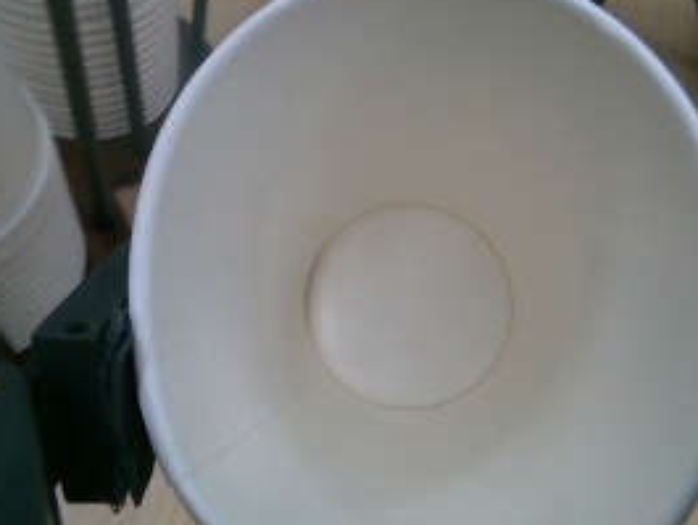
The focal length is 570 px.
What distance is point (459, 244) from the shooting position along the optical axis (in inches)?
4.80

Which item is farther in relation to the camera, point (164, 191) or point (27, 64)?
point (27, 64)

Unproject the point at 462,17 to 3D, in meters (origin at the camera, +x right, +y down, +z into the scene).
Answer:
(0.016, -0.034, 0.079)

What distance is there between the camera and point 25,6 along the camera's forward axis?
0.175 meters

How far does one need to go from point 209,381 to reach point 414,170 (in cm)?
5.5

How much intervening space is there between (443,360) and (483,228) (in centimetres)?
2.8

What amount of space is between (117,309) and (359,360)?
62 mm

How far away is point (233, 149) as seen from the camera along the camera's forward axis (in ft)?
0.270

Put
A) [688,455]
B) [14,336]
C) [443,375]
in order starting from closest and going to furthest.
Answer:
[688,455]
[443,375]
[14,336]

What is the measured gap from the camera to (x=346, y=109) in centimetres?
9.2

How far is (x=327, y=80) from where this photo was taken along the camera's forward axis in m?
0.086

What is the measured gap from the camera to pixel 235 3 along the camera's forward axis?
30.9 cm

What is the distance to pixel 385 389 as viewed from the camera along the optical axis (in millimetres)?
121

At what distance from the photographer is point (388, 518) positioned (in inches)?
3.22

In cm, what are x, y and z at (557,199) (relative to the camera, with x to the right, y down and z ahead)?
(3.3, -1.0, 9.3)

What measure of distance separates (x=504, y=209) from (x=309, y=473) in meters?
0.057

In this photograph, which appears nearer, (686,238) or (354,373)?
(686,238)

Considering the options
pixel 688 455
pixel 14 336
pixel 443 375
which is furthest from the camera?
pixel 14 336

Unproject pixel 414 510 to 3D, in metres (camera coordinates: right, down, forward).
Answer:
(0.010, 0.036, 0.084)

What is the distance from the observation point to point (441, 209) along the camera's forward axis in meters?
0.120

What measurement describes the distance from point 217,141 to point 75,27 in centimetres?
9.1

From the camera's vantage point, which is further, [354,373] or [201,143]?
[354,373]

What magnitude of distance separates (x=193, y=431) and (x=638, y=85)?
7.3 centimetres
